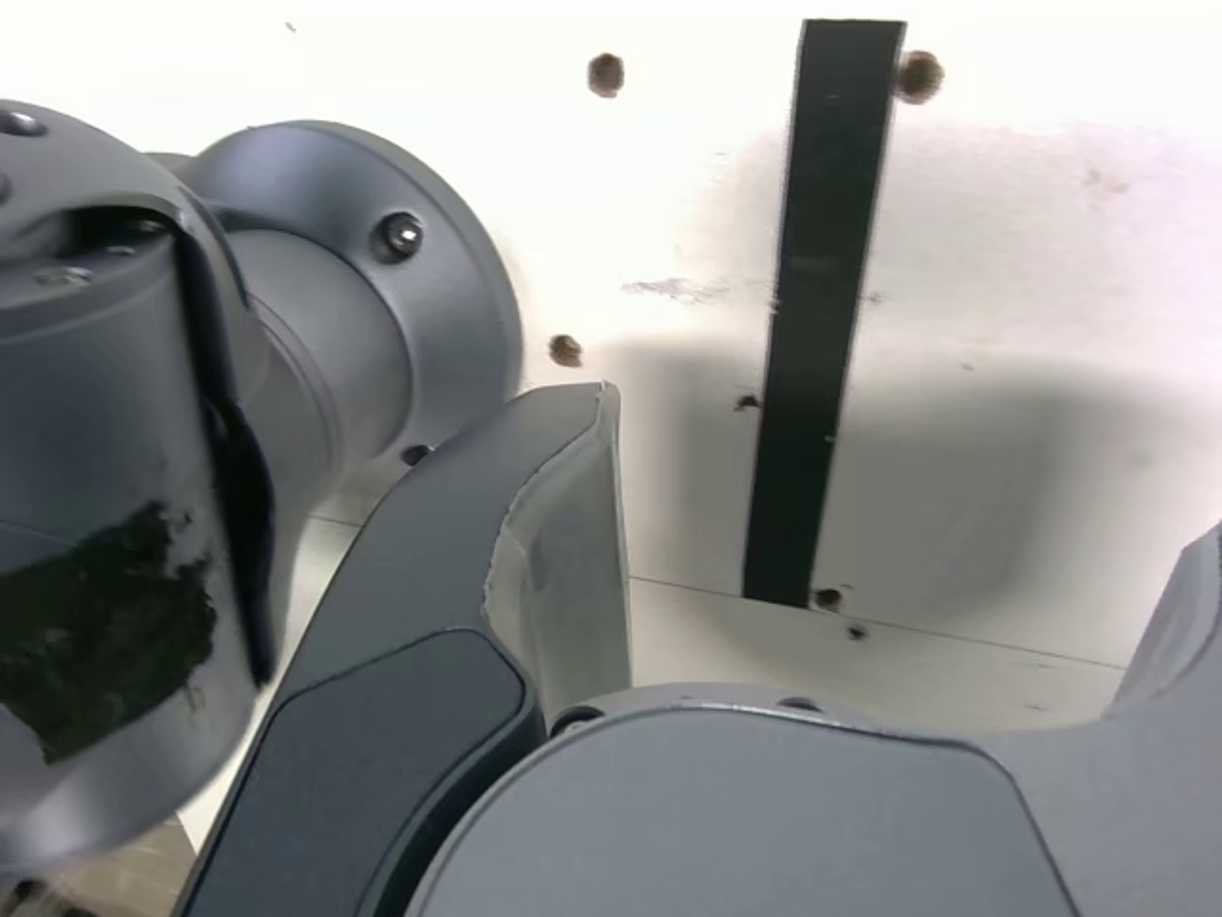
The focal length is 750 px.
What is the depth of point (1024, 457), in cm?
18.1
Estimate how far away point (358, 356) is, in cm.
17.2
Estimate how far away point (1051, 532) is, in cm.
18.8
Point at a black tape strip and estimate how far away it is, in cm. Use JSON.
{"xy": [846, 58], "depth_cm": 15.0}
